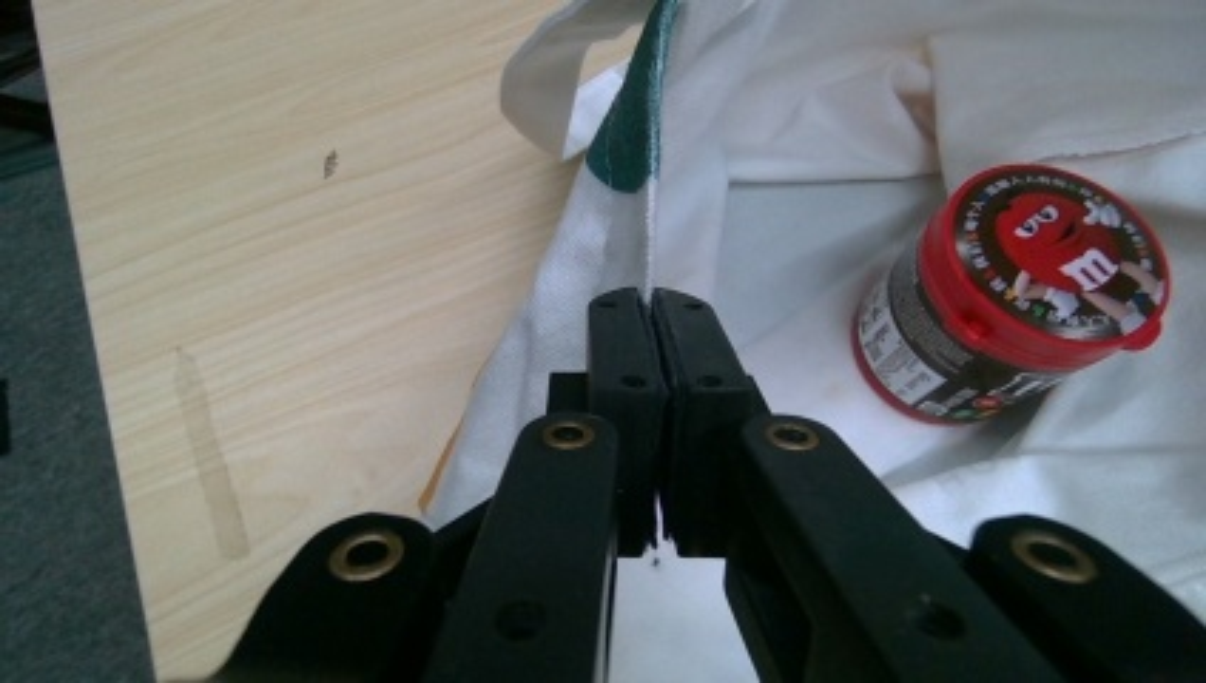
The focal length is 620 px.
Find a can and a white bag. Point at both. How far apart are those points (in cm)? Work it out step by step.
Can: pixel (1022, 291), depth ≈ 17.4 cm
White bag: pixel (806, 115), depth ≈ 28.0 cm
Difference across the image ≈ 9.3 cm
Depth difference = 28.0 − 17.4 = 10.6 cm
Straight-line distance = √(difference across the image² + depth difference²) = √(9.3² + 10.6²) = 14.1 cm
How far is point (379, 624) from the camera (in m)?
0.052
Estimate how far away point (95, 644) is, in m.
0.768
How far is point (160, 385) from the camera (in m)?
0.242
